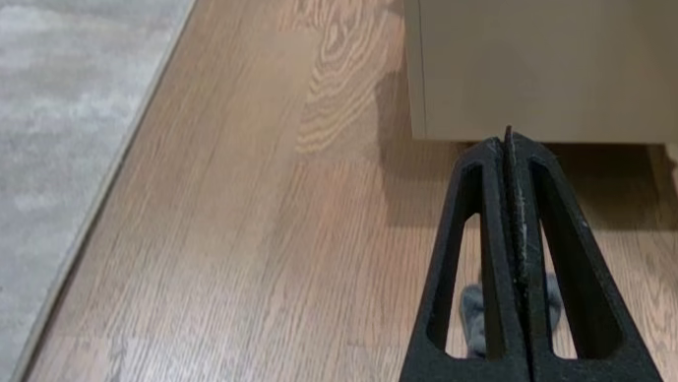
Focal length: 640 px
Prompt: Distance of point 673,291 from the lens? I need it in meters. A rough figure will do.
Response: About 0.78 meters.

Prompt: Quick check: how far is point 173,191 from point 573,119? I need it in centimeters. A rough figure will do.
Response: 59 centimeters or so.

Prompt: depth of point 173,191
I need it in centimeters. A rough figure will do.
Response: I'd say 100 centimeters.

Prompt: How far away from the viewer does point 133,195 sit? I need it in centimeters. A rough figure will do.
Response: 100 centimeters from the camera.

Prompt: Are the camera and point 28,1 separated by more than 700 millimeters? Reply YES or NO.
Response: YES

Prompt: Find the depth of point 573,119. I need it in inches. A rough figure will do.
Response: Around 31 inches.

